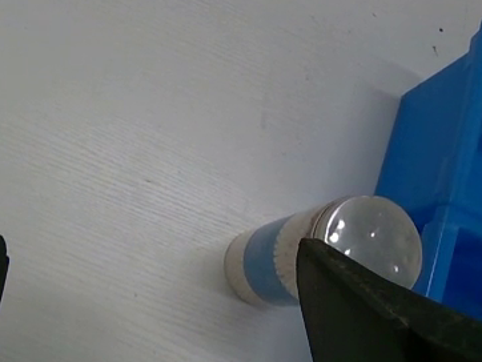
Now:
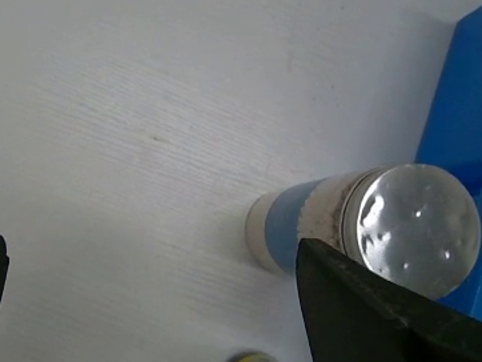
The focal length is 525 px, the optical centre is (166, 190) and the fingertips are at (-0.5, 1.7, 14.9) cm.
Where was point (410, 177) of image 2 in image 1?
[366, 205]
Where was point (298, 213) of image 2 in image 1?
[274, 241]
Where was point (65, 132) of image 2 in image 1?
[67, 171]
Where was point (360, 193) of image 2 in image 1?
[326, 218]
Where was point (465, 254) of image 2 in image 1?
[410, 269]
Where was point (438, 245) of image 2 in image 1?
[389, 261]
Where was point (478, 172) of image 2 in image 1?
[421, 218]
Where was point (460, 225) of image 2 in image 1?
[405, 245]
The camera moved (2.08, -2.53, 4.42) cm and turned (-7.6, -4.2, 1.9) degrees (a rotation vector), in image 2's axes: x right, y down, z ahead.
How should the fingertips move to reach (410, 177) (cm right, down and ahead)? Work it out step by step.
Same point in image 1: (366, 205)
Lens distortion: small
Corrected for the turn = (366, 205) rotated by (7.6, 4.2, -1.9) degrees = (412, 127)
Shift in y = 127 - 177 = -50 px
Pixels from centre = 127 - 190 = -63 px
Depth = (focal length * move down - pixels from centre * move ahead) / shift = (525 * (-2.53) - (-63) * 4.42) / (-50) = (-1328.25 - (-278.46)) / (-50) = -1049.79 / (-50) = 21.0 cm
Right of the camera = (x - centre x) * depth / focal length = (410 - 166) * 21.0 / 525 = 9.8 cm
Down from the camera = (y - centre y) * depth / focal length = (177 - 190) * 21.0 / 525 = -0.5 cm
From the fingertips = (right, down, depth) - fingertips = (9.8, -0.5, 21.0) - (-0.5, 1.7, 14.9) = (10.3, -2.2, 6.1) cm
Between the fingers? no
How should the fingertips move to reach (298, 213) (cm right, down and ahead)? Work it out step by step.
Same point in image 1: (274, 241)
Lens distortion: small
Corrected for the turn = (274, 241) rotated by (7.6, 4.2, -1.9) degrees = (315, 167)
Shift in y = 167 - 213 = -46 px
Pixels from centre = 167 - 190 = -23 px
Depth = (focal length * move down - pixels from centre * move ahead) / shift = (525 * (-2.53) - (-23) * 4.42) / (-46) = (-1328.25 - (-101.66)) / (-46) = -1226.59 / (-46) = 26.7 cm
Right of the camera = (x - centre x) * depth / focal length = (298 - 166) * 26.7 / 525 = 6.7 cm
Down from the camera = (y - centre y) * depth / focal length = (213 - 190) * 26.7 / 525 = 1.2 cm
From the fingertips = (right, down, depth) - fingertips = (6.7, 1.2, 26.7) - (-0.5, 1.7, 14.9) = (7.2, -0.5, 11.8) cm
Between the fingers? no
